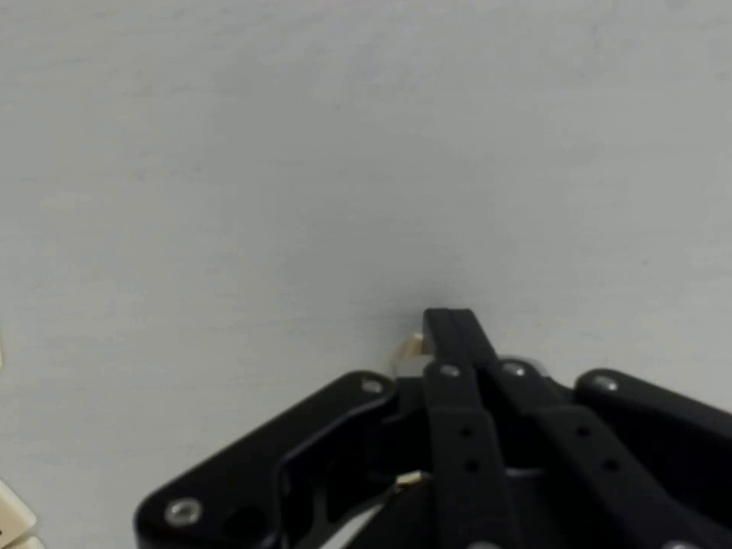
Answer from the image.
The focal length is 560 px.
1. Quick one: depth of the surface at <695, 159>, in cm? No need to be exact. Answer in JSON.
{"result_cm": 17}
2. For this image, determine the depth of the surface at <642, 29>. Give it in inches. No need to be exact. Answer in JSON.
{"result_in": 6}
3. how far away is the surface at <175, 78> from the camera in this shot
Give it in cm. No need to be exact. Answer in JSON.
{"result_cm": 15}
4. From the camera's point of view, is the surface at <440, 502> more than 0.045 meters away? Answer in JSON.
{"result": true}
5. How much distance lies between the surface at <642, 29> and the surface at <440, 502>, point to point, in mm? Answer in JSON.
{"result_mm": 150}
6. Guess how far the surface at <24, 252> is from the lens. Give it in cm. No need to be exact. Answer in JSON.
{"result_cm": 15}
